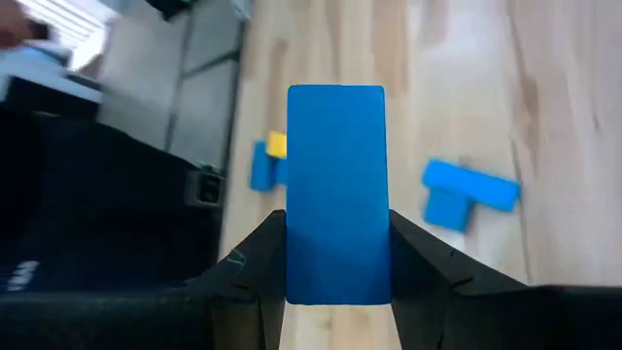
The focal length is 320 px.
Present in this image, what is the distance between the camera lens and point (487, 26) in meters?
0.305

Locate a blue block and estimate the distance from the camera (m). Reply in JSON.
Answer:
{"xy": [337, 192], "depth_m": 0.090}

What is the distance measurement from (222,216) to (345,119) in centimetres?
40.1

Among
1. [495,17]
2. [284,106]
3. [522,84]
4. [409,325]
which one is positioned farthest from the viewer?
[284,106]

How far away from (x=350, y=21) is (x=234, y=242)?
333mm

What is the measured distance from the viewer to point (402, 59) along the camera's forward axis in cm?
35.1

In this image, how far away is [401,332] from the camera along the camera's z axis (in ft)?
0.277

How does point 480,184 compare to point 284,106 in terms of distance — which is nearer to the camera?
point 480,184

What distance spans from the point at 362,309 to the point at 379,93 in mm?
272

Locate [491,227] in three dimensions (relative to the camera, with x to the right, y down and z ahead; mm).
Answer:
(153, 46, 264)

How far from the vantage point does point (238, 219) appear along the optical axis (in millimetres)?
442

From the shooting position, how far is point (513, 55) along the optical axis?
0.285 m

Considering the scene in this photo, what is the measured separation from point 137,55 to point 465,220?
342.3cm

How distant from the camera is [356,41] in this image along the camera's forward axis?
395mm

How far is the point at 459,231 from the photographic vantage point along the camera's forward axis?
25.8cm

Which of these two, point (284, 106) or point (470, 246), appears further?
point (284, 106)

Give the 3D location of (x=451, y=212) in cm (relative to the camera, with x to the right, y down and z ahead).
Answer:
(11.6, 3.2, 25.8)

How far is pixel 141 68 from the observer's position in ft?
9.261
